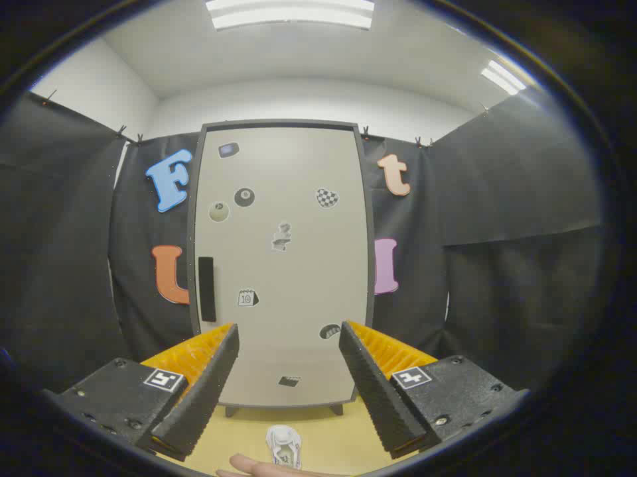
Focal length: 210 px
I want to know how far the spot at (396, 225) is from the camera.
The spot at (396, 225) lies at roughly 1.115 meters from the camera.

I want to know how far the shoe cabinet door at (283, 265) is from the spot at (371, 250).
The 3D distance between the shoe cabinet door at (283, 265) and the spot at (371, 250) comes to 0.194 meters.

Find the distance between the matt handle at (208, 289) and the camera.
The camera depth at the matt handle at (208, 289) is 0.391 meters.

